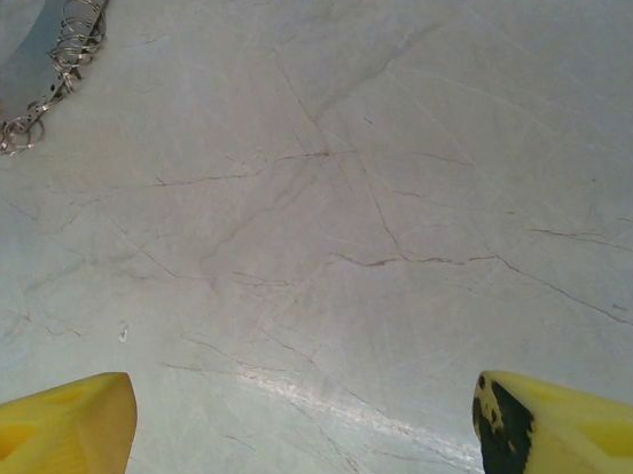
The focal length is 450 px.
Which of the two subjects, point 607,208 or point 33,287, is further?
point 33,287

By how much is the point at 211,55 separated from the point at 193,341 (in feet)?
0.49

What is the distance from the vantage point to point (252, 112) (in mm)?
217

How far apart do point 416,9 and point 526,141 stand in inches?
2.76

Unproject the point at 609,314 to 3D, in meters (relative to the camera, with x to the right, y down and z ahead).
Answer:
(0.102, 0.027, 0.162)

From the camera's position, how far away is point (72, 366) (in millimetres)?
276

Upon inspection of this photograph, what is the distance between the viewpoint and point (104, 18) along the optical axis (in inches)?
10.07

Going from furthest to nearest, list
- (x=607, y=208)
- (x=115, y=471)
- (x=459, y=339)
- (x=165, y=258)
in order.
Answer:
(x=165, y=258) → (x=459, y=339) → (x=607, y=208) → (x=115, y=471)

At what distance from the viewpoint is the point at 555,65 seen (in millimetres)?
165

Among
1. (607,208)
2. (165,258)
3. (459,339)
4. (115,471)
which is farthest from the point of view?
(165,258)

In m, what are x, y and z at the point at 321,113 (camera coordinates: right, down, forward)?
(0.002, -0.056, 0.203)

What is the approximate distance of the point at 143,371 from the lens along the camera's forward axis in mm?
252

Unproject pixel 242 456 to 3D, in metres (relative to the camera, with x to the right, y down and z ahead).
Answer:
(-0.037, 0.110, 0.227)

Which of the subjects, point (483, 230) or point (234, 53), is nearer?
point (483, 230)

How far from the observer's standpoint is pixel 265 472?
0.22 meters

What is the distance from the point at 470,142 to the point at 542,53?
0.04 metres

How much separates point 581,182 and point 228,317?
16.5 centimetres

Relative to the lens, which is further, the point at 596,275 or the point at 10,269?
the point at 10,269

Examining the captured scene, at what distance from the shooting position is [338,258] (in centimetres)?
20.2

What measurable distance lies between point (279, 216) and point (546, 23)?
13.2 centimetres

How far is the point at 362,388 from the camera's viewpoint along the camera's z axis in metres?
0.20

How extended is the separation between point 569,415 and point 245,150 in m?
0.18

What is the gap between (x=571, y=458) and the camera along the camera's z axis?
64mm
